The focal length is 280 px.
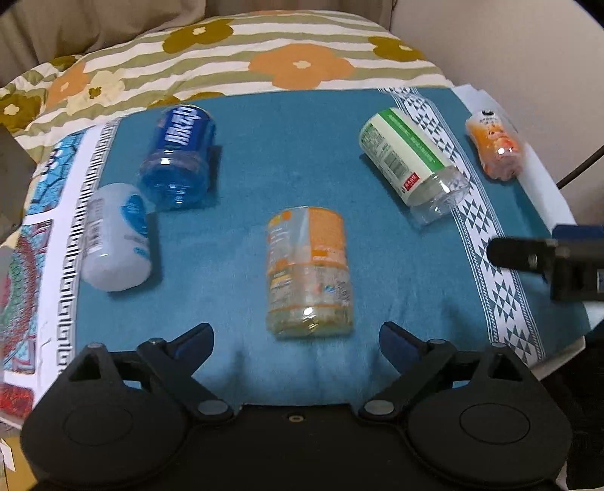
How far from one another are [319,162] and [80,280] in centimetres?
27.2

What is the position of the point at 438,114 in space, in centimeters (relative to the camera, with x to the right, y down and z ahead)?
(20.6, -21.5, 33.2)

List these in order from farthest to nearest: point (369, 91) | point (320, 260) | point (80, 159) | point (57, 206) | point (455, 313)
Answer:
point (369, 91)
point (80, 159)
point (57, 206)
point (455, 313)
point (320, 260)

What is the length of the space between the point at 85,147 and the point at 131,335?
280mm

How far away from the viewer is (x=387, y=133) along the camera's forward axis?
22.9cm

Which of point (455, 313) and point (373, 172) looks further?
point (373, 172)

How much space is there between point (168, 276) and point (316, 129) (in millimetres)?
223

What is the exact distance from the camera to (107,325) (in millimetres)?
204

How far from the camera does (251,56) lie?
2.160 feet

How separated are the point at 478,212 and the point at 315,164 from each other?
0.192 m

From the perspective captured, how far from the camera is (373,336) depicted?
0.214 meters

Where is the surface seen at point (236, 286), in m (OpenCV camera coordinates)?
(-0.049, 0.020, 0.225)

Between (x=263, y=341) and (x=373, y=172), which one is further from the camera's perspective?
(x=373, y=172)

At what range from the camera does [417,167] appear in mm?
215

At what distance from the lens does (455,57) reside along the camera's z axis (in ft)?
2.337

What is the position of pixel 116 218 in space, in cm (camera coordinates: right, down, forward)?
(-13.7, -3.3, 18.2)

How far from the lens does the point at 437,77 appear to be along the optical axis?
61.2 centimetres

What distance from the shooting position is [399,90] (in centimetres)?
36.4

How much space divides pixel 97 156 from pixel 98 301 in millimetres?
199

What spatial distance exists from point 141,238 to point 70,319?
4.74 inches

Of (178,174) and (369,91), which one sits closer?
(178,174)

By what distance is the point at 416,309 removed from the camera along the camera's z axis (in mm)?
224

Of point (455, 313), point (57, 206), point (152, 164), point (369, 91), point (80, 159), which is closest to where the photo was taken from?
point (152, 164)
